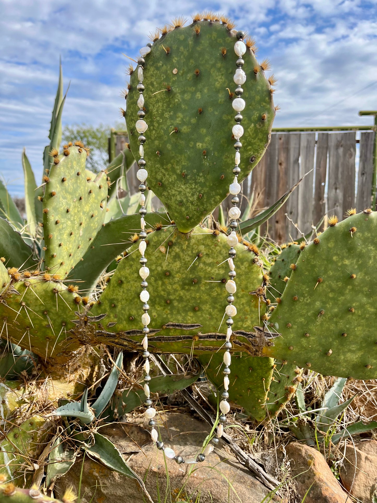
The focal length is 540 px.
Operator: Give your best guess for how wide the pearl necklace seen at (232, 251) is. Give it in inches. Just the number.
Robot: 3.7
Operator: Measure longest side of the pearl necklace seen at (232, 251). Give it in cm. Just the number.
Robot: 42.0
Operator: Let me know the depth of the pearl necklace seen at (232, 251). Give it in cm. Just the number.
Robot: 50.8
